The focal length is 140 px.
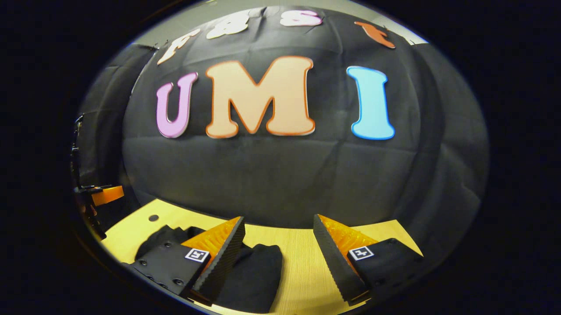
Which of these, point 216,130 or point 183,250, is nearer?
point 183,250

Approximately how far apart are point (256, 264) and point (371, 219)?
0.492 meters

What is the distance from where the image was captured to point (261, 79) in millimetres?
363

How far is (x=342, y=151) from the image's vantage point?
41.0 centimetres

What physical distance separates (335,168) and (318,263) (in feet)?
1.092

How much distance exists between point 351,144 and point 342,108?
5.07 inches

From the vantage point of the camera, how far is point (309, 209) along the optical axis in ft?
1.551

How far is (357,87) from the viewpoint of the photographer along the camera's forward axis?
34.2cm

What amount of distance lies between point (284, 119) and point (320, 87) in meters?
0.167

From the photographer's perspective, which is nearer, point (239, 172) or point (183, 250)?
point (183, 250)

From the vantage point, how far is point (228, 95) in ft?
1.258

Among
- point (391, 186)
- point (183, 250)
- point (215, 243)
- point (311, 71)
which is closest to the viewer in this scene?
point (183, 250)

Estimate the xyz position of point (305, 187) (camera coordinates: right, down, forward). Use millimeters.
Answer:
(91, 56, 451)

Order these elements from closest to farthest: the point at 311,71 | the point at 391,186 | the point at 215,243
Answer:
the point at 215,243 < the point at 311,71 < the point at 391,186

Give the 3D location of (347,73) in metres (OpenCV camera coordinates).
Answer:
(0.235, -0.368, 0.330)

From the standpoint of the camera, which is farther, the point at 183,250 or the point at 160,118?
the point at 160,118

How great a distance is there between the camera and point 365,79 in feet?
1.070

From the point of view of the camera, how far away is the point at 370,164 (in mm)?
414

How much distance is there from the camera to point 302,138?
410mm

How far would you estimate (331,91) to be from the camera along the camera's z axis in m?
0.362

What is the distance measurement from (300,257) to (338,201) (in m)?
0.251

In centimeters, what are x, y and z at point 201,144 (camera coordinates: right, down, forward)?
(-25.6, -10.3, 43.7)

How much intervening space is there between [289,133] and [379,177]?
363 millimetres
